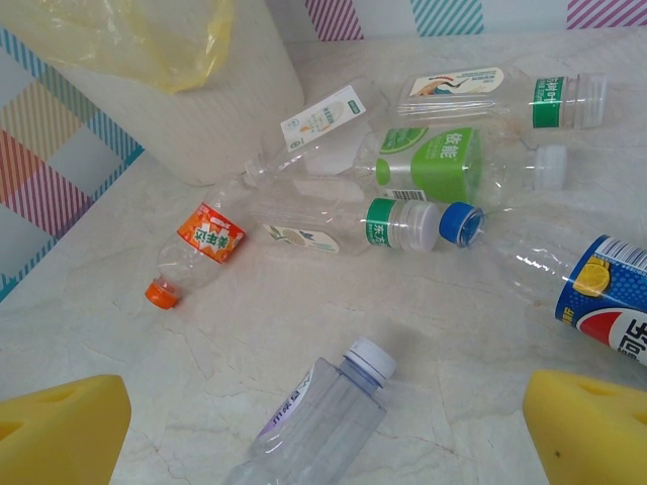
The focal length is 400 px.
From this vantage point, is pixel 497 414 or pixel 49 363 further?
pixel 49 363

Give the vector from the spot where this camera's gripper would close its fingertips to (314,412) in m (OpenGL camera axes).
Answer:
(-0.004, -0.066, -0.143)

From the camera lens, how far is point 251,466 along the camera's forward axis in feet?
0.79

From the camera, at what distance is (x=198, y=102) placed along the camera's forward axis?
425 mm

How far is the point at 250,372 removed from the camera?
1.093 ft

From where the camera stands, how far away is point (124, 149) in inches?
28.00

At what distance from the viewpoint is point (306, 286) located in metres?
0.36

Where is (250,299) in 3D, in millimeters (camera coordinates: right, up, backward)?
(-65, -53, -379)

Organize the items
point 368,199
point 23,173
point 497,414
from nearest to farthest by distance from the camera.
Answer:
point 497,414
point 368,199
point 23,173

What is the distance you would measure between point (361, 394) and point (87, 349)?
34.5 cm

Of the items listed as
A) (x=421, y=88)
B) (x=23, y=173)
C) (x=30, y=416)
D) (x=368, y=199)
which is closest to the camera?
(x=30, y=416)

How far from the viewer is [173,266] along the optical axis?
0.39 metres

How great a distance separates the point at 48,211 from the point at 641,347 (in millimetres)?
760

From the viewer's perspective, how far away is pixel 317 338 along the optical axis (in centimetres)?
32.4

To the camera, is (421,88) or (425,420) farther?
(421,88)

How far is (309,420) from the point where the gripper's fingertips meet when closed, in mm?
159

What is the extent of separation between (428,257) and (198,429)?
23.4 cm

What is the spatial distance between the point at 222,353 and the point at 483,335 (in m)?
0.22

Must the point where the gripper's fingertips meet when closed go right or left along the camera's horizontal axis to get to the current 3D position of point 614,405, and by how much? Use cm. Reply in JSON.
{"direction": "right", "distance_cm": 5.1}

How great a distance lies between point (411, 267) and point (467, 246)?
0.05 m

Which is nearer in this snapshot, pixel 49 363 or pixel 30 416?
pixel 30 416

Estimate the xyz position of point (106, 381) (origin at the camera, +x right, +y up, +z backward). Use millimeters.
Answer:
(-47, -31, -87)

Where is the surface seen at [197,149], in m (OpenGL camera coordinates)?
(-0.146, 0.115, -0.480)

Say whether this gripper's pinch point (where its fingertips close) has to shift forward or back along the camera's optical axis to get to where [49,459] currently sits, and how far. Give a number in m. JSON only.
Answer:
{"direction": "back", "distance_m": 0.023}

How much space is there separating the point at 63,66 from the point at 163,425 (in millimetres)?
360

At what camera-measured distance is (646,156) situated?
297 mm

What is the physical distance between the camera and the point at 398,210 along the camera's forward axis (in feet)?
1.00
